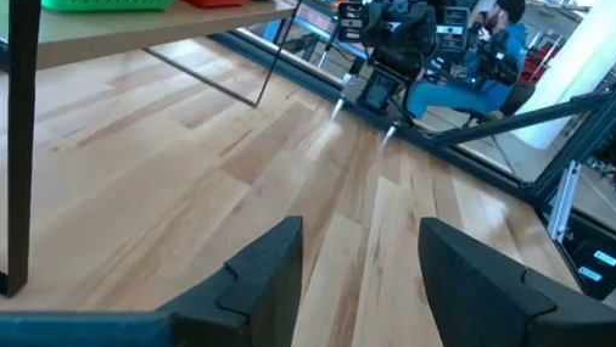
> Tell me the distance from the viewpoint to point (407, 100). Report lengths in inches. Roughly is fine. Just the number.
28
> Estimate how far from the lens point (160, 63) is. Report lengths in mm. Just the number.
545
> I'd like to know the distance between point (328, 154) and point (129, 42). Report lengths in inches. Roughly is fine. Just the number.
14
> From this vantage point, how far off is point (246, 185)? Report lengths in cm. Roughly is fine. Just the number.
40
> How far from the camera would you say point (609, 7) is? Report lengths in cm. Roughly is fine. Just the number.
312
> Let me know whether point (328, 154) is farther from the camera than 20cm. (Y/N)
Y.
